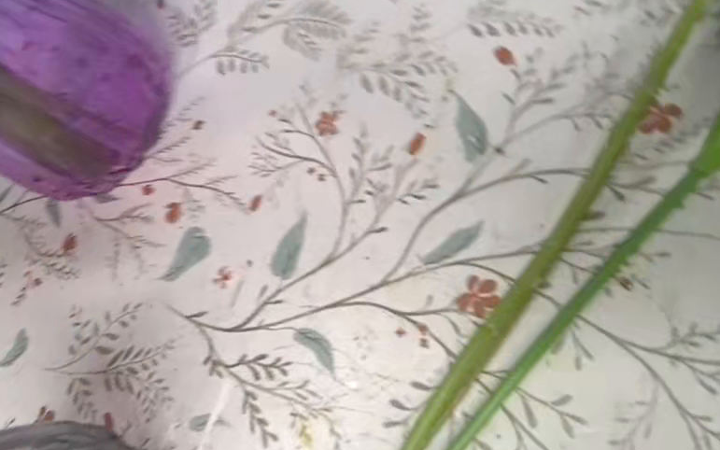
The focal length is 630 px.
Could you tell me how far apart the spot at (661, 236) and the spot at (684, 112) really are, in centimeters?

The distance is about 4.4 centimeters.

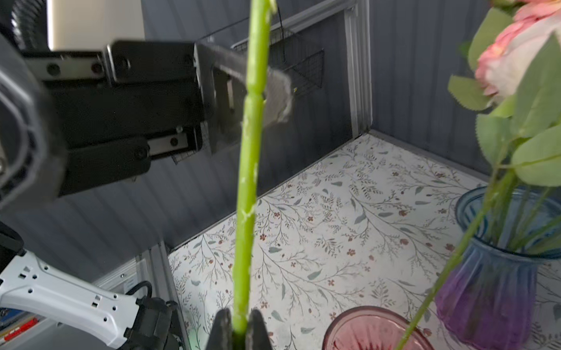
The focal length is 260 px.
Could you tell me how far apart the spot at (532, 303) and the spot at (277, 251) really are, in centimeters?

The distance is about 40.6 centimeters.

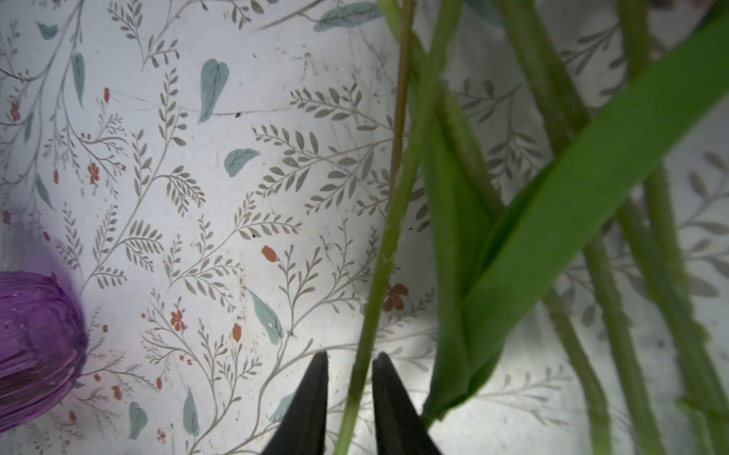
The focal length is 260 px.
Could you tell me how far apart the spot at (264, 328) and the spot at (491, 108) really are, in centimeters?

The distance is about 14.2 centimeters.

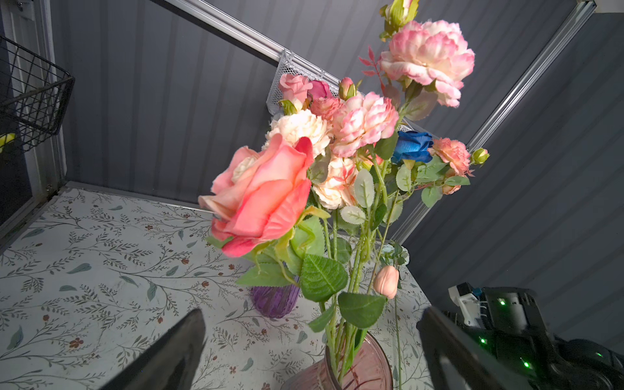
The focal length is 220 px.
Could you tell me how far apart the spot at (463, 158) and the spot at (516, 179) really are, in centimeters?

The distance is about 53.6 centimeters.

